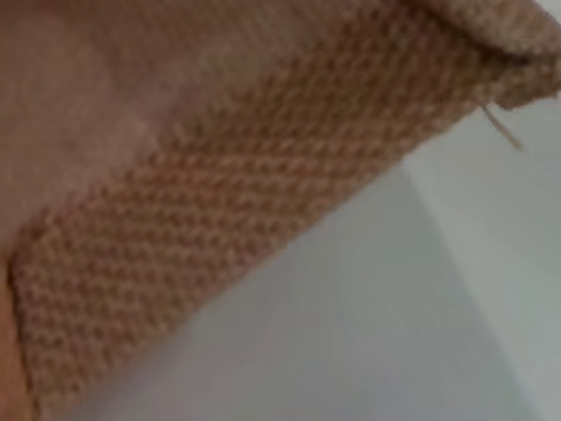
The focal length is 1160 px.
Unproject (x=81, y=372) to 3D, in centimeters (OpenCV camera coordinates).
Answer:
(-2.8, 2.3, 17.0)

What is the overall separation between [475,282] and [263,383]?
5.4cm

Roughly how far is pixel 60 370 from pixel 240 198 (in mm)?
36

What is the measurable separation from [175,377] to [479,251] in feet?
0.247

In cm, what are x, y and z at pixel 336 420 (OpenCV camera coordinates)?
(1.1, 4.4, 24.1)

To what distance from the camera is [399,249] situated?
0.867ft

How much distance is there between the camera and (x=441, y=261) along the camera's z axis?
263 mm

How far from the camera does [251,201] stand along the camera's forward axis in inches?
6.61

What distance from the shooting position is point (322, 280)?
259mm

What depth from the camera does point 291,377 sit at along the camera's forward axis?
0.246m

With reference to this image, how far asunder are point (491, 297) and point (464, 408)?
28 millimetres

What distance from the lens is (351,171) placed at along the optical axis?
16.1cm

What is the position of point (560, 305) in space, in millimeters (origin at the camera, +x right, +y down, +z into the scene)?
(63, 21, 257)

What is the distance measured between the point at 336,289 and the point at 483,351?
3.5 centimetres

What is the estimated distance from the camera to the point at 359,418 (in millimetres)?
241

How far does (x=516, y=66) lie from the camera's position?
15.2 cm

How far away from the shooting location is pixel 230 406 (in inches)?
9.50
